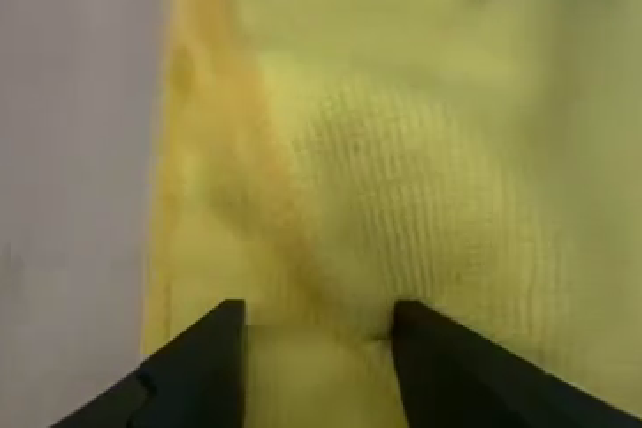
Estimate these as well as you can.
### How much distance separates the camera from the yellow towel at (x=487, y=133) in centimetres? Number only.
11.8

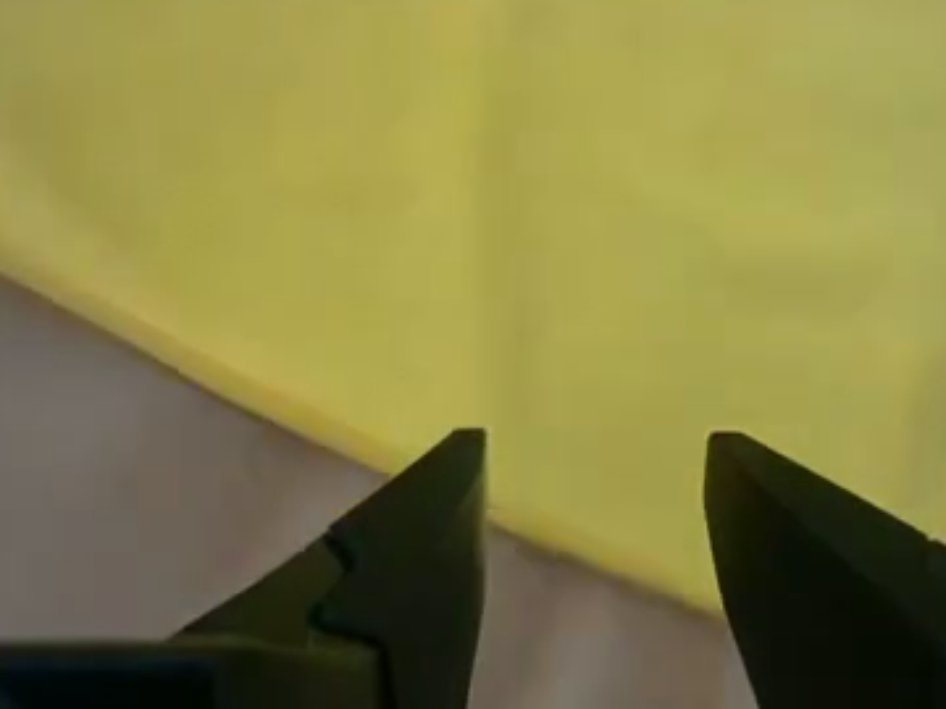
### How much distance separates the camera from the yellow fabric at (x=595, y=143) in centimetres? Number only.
21.9

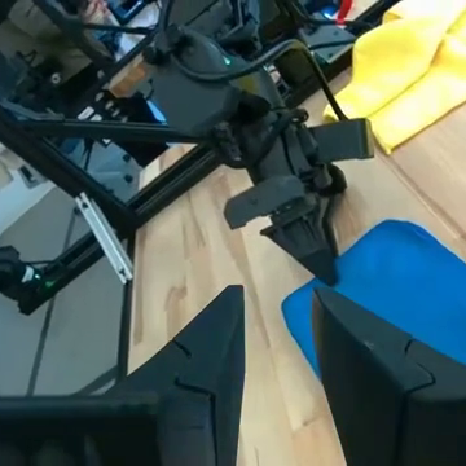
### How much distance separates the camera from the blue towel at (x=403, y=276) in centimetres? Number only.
34.0

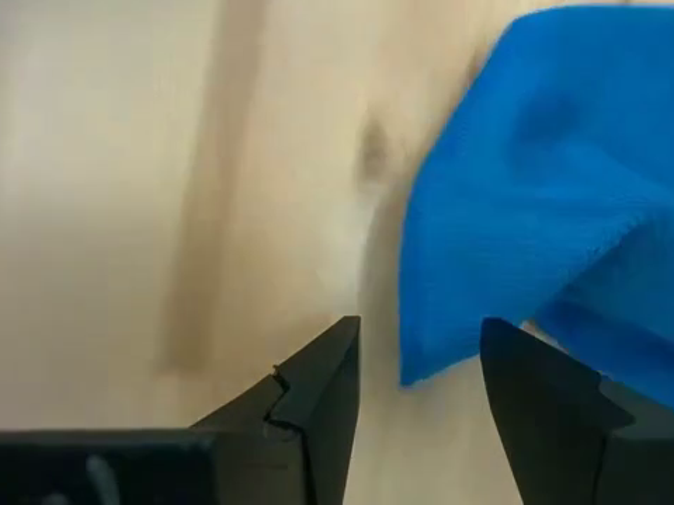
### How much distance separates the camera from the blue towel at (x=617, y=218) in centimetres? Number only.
12.0

